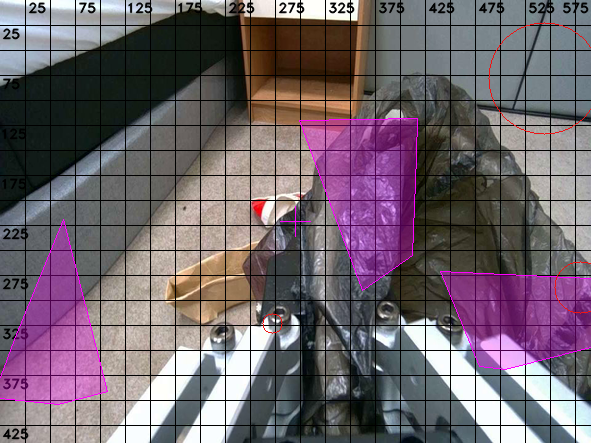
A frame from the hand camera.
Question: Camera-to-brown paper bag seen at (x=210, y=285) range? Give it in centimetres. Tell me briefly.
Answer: Close to 54.7 centimetres.

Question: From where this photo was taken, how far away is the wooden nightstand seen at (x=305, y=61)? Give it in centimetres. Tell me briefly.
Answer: I'd say 127.7 centimetres.

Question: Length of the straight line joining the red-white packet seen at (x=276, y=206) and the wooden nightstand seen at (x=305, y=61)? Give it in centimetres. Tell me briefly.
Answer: Around 75.4 centimetres.

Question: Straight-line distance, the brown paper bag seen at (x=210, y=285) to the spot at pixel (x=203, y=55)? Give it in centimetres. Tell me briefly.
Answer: 55.8 centimetres

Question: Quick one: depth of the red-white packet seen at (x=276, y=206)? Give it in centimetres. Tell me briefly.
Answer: I'd estimate 70.9 centimetres.

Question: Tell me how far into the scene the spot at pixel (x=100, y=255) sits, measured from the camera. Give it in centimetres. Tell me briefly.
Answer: I'd estimate 64.3 centimetres.

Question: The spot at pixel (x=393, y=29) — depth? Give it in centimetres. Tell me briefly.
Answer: Approximately 109.8 centimetres.

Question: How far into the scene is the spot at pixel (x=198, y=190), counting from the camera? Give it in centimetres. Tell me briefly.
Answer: About 86.5 centimetres from the camera.

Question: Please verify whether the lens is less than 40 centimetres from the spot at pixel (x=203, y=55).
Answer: No

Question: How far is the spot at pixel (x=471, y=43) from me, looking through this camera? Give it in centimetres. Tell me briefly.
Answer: I'd say 104.3 centimetres.

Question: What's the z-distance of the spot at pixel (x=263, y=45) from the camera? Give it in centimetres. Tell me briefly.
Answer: The spot at pixel (x=263, y=45) sits about 113.9 centimetres away.

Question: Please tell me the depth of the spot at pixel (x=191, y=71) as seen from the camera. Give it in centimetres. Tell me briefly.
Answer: 83.0 centimetres, roughly.

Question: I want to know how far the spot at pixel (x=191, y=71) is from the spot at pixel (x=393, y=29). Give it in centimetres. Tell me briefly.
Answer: About 73.5 centimetres, straight-line.

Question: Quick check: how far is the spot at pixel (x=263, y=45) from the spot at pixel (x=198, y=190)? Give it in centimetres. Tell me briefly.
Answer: About 53.9 centimetres apart.

